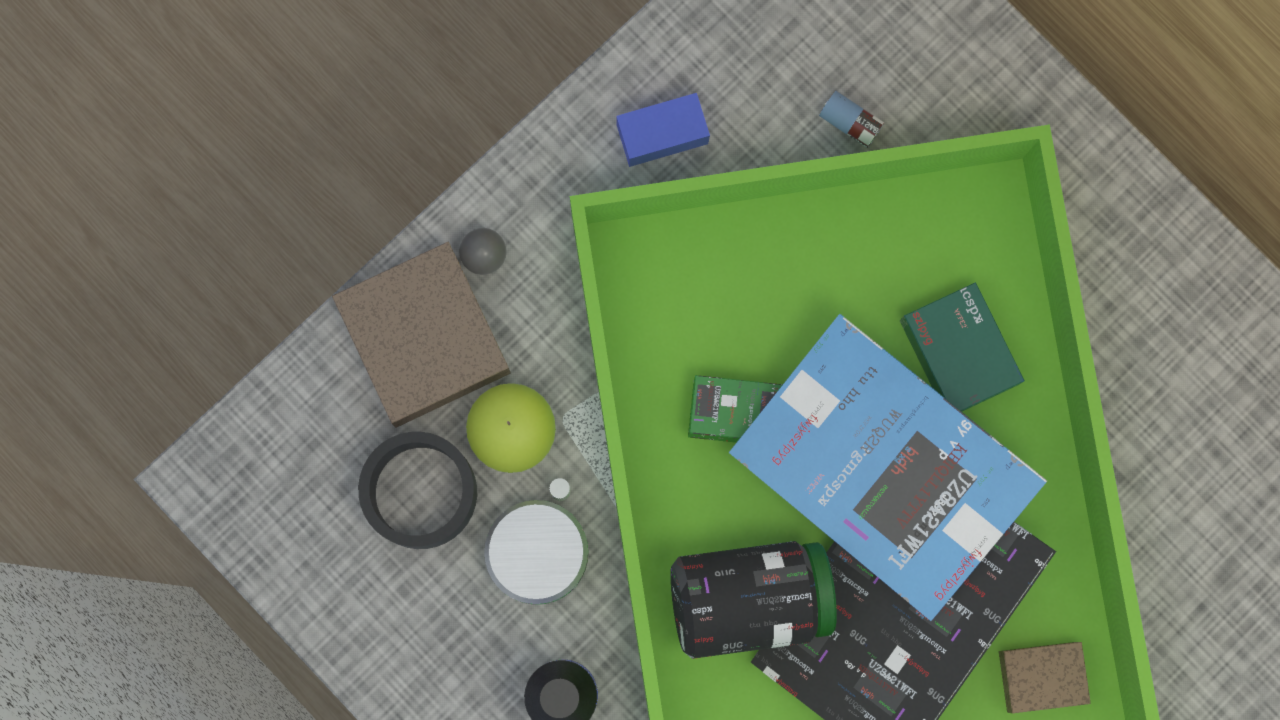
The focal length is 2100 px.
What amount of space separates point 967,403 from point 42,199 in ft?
4.180

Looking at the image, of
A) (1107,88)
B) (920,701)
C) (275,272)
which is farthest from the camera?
(275,272)

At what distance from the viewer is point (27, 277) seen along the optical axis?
2.504 m

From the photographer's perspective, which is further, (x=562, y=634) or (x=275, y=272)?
(x=275, y=272)

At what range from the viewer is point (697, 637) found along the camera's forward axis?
5.363 ft

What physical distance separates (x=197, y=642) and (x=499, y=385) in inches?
24.50

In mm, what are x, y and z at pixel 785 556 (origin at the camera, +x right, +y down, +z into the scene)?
(114, 155, 1654)

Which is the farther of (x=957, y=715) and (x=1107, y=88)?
(x=1107, y=88)

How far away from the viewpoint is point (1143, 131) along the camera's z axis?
2038 mm

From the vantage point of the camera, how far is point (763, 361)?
1.777 meters

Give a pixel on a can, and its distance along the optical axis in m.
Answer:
(536, 552), 1.721 m

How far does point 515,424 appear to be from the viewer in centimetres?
170.2

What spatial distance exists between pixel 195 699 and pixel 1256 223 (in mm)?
1083

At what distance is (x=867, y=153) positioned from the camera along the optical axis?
1.728 metres

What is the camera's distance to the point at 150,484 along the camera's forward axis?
5.773 ft

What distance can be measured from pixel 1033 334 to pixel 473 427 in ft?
1.576

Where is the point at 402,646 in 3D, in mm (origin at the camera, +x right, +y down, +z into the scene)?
(-197, 238, 1744)

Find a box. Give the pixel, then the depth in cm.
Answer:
[1044, 677], 172.0 cm

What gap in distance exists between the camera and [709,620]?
5.352 ft
